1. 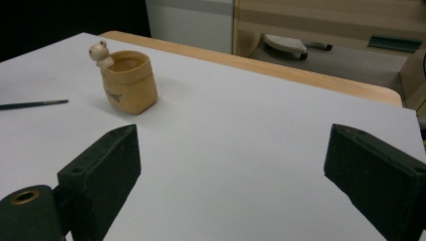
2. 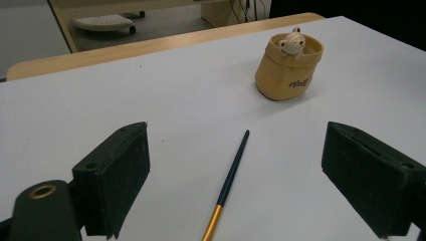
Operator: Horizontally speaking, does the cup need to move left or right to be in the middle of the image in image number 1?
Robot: Right.
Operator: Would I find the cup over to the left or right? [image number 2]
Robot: Right.
